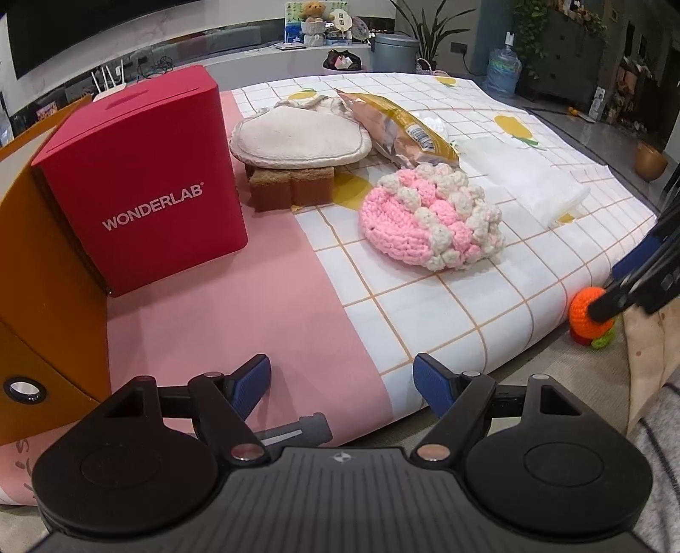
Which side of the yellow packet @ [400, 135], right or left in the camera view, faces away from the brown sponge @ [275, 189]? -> Right.
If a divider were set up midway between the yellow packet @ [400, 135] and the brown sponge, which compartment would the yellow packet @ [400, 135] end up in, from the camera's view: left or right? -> Right.
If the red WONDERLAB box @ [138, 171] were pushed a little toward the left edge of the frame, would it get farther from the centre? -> Yes.
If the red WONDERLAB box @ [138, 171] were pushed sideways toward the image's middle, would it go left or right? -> Right.
